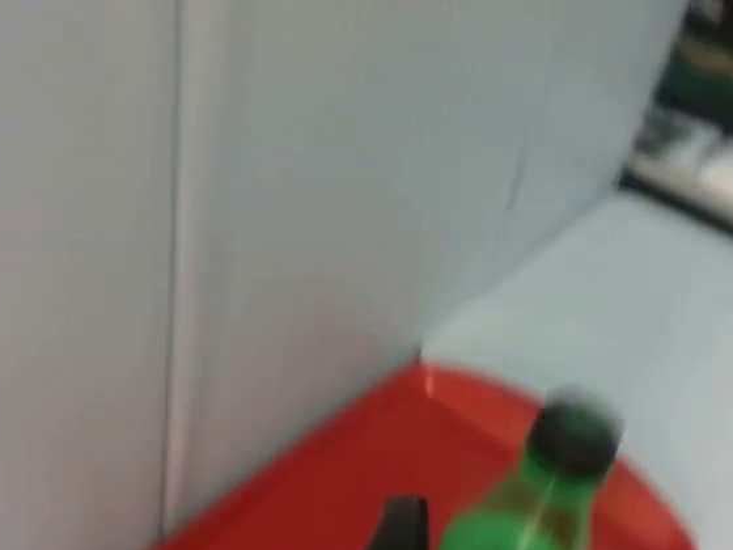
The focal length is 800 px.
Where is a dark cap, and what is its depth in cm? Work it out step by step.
Position in the image: (573, 438)
Edge pixels: (539, 417), (616, 456)
Size in the image = sqrt((616 - 539)^2 + (456 - 417)^2) = 86 px
Physical size: about 2.9 cm
Distance = focal length * physical size / size in the image = 800 * 2.9 / 86 = 27.0 cm
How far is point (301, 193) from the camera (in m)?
0.42
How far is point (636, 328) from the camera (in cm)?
84.5
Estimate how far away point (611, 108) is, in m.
0.88
